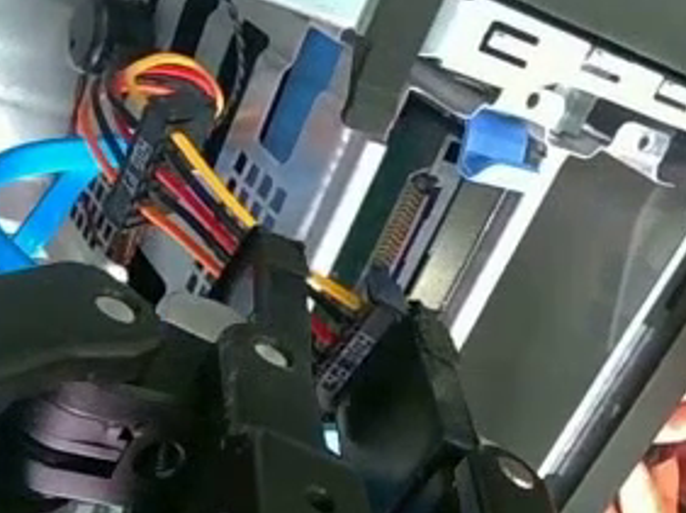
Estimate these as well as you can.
- Does the spot at (606,166) lie beyond 500 millimetres of the camera? Return a boolean.
- false
- From where the camera stands, is the spot at (599,103) or the spot at (91,54) closer?
- the spot at (599,103)
- How far from the camera would you say the spot at (609,468) is in mm? Don't use digits.
- two hundred forty-four millimetres
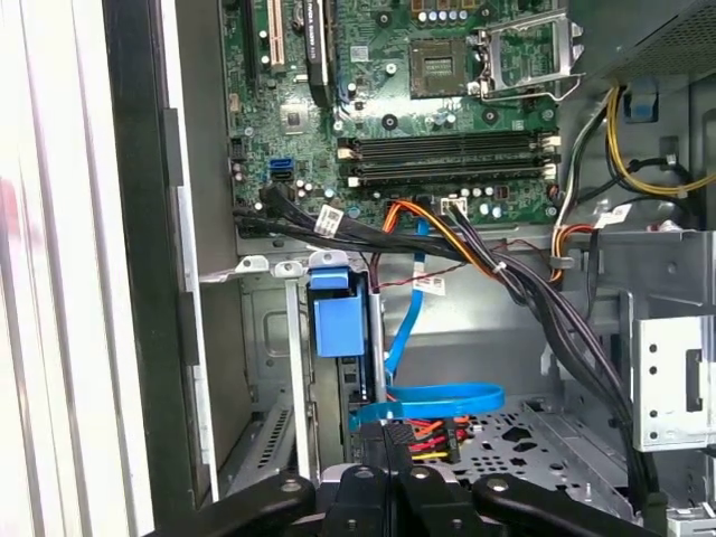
- Does the spot at (255,252) lie beyond 200 millimetres of the camera? Return a boolean.
- true
- From where the camera stands, is the spot at (667,453) or the spot at (566,59) closer?
- the spot at (667,453)
- How far from the camera would you say the spot at (430,318) is in mm? Don't use digits.
- three hundred fifty-eight millimetres
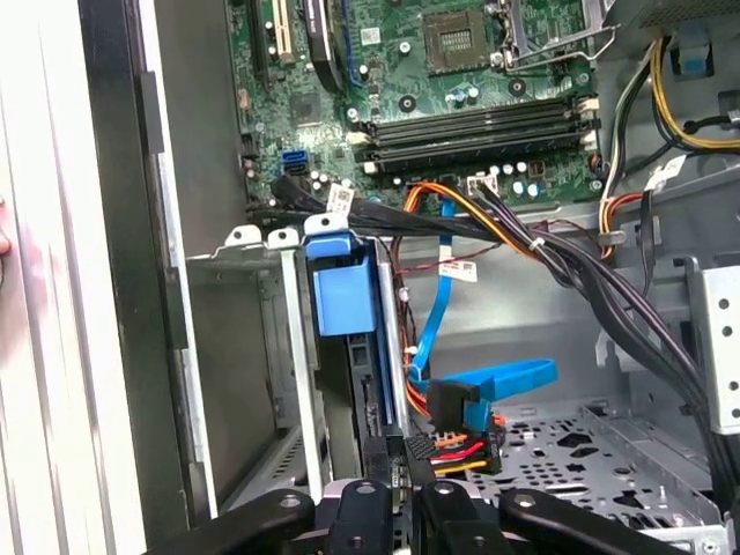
- Does the disk at (343,295) lie beyond 140 millimetres of the camera? Return a boolean.
- true
- From where the camera stands, is the spot at (295,191) or the spot at (630,183) closer?
- the spot at (295,191)
- How far from the camera would you say the spot at (722,108) is in mm? Don't use digits.
- three hundred six millimetres
